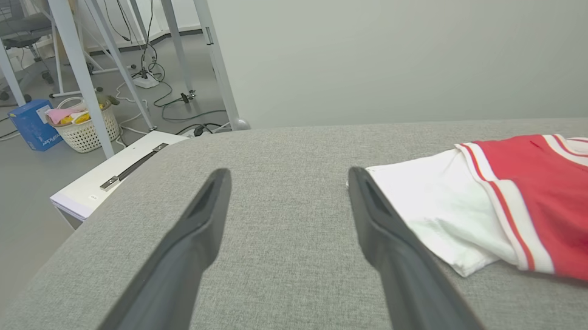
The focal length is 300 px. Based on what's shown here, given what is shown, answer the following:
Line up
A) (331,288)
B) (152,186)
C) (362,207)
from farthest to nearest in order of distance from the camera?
(152,186) > (331,288) > (362,207)

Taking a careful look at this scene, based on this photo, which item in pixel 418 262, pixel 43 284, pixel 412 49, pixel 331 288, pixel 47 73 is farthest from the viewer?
pixel 47 73

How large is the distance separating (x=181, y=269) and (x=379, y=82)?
562 mm

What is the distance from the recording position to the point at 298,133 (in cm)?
38.4

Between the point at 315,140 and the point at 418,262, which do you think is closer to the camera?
the point at 418,262

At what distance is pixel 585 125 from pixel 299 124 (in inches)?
18.12

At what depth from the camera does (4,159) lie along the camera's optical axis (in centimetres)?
127.0

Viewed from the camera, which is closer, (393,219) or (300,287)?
(393,219)

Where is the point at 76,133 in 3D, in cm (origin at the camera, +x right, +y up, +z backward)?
(-87.0, 12.5, -112.2)

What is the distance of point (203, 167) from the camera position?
35.1 cm

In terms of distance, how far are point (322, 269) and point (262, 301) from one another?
47mm

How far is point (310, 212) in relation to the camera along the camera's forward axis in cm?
25.7

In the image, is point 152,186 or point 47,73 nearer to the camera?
point 152,186

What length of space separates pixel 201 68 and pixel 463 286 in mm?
1982

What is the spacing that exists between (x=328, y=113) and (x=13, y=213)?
43.67 inches

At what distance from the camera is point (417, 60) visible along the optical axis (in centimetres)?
52.6

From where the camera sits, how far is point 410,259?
0.228 ft

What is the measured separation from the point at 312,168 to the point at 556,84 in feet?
1.59

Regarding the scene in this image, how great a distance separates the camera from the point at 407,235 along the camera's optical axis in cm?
7.6

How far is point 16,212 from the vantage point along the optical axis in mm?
933

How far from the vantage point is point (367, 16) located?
49.9 centimetres

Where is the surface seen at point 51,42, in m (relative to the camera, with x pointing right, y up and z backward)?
(-1.794, 0.912, -2.017)

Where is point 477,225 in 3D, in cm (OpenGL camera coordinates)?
(12.8, -4.2, -21.1)
